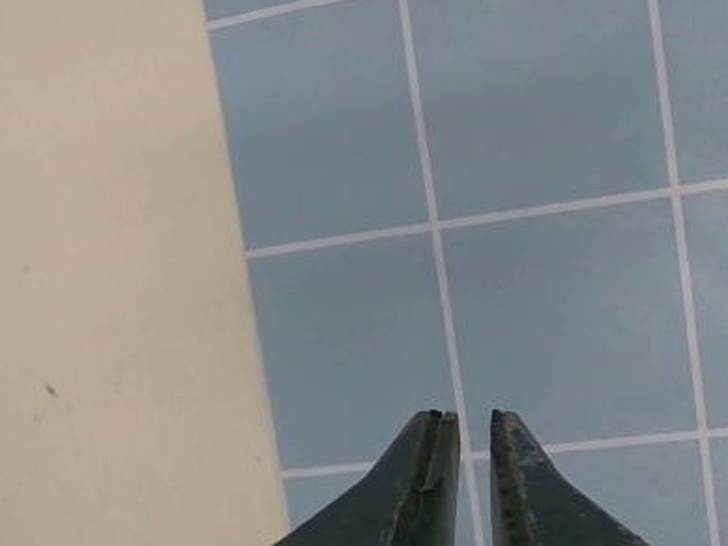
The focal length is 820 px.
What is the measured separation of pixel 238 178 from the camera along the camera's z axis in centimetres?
30.8

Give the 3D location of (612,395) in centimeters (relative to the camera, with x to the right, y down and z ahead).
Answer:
(8.5, 4.2, 26.8)

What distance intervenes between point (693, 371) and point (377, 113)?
140mm

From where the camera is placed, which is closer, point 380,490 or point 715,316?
point 380,490

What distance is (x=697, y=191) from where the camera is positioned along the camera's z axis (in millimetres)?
257

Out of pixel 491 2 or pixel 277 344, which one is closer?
pixel 491 2

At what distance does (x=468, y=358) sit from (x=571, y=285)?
0.04 meters

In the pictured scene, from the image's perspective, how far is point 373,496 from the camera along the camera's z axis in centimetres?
9.9

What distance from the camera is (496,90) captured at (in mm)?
276

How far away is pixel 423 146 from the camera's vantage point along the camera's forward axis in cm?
28.5

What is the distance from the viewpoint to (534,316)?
27.5cm

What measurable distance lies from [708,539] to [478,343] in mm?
104

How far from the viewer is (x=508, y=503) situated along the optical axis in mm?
95

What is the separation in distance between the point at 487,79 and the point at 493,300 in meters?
0.07

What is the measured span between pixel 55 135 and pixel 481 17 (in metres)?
0.17

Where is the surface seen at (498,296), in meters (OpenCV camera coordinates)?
(0.047, 0.008, 0.279)

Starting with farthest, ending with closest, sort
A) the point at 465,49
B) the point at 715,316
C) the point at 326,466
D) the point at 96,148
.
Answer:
the point at 96,148, the point at 326,466, the point at 465,49, the point at 715,316

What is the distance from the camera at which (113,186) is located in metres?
0.32

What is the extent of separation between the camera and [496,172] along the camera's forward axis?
27.8 centimetres

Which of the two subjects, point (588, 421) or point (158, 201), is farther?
point (158, 201)

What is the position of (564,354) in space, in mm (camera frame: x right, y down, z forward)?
(69, 28, 273)

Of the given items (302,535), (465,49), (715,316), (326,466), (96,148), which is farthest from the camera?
(96,148)

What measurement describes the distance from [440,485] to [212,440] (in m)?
0.22
